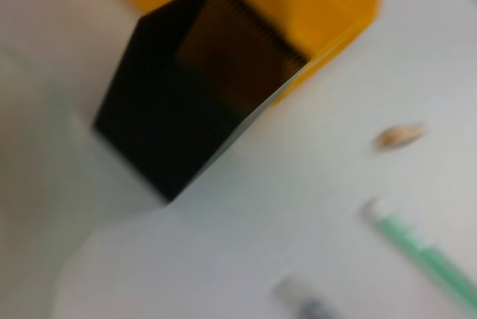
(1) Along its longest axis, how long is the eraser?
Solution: It's 4.0 cm long.
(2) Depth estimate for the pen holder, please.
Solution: That's 28.1 cm.
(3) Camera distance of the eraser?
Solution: Somewhere near 41.7 cm.
